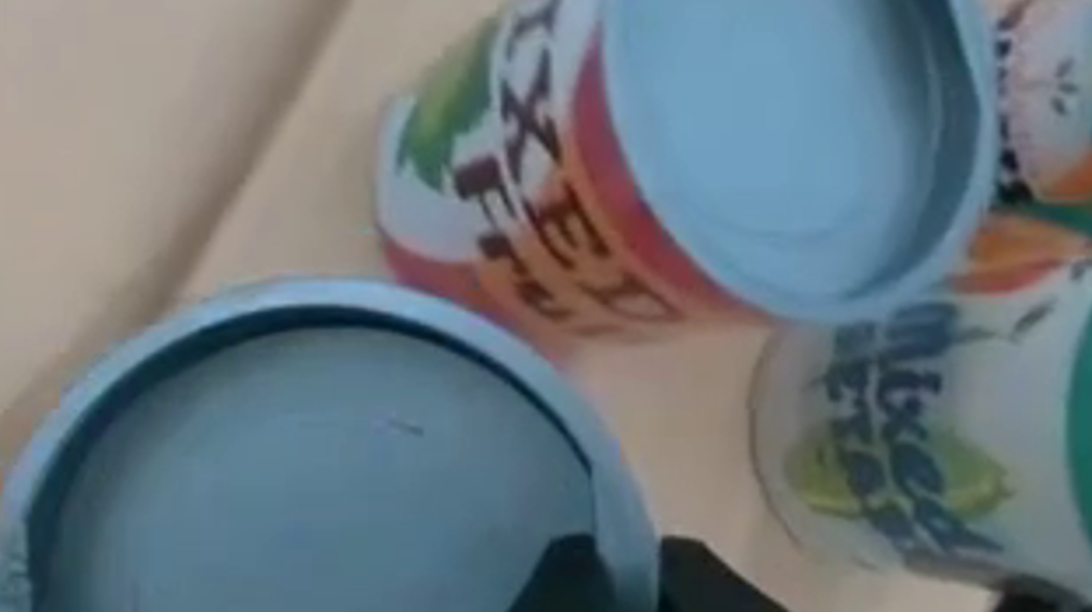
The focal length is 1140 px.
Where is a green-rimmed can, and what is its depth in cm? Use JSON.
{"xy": [1079, 435], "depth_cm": 17.1}
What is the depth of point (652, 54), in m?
0.142
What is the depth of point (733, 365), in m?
0.240
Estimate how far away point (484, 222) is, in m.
0.171
